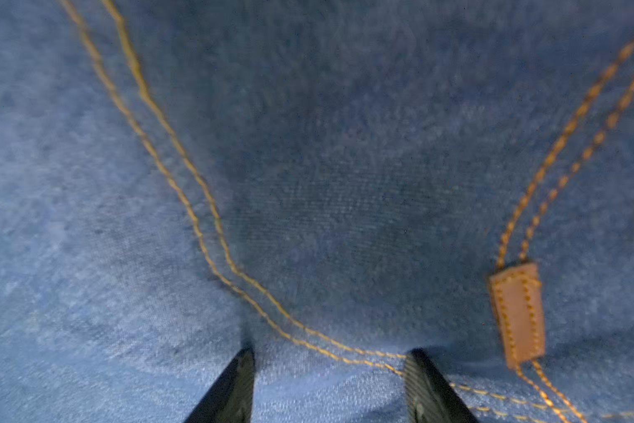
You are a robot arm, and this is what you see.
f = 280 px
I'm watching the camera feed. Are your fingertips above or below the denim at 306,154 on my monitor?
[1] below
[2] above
1
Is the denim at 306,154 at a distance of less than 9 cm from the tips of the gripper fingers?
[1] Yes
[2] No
1
